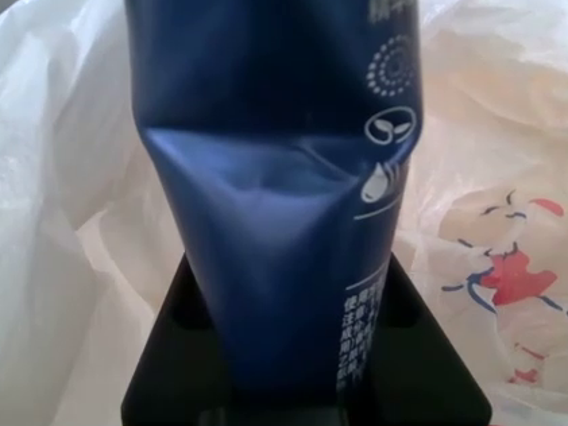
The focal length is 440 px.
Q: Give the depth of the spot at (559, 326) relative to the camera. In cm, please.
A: 19.9
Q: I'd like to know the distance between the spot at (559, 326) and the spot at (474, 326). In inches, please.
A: 1.4
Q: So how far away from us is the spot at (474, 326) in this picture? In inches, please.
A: 7.9
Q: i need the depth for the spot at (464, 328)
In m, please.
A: 0.201
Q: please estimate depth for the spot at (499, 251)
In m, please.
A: 0.214
